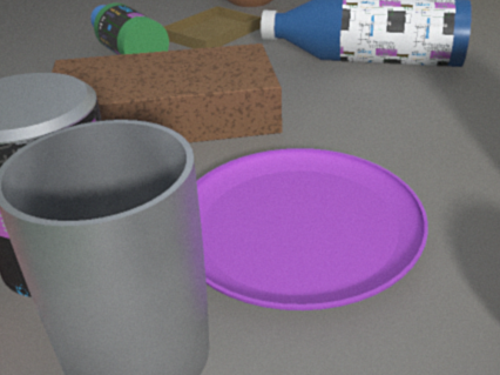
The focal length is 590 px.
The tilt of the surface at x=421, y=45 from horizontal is 87 degrees.
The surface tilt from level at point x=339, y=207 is 0 degrees.
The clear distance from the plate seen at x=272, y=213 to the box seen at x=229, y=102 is 1.7 inches.
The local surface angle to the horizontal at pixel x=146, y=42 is 90 degrees.
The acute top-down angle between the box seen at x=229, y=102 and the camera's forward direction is 84 degrees.
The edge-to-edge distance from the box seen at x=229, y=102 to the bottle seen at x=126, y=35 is 2.1 inches.
